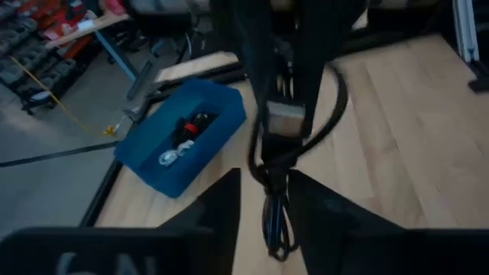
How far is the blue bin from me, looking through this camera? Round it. The camera is 64 centimetres from the blue bin.
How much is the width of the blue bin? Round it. Something like 27 centimetres.
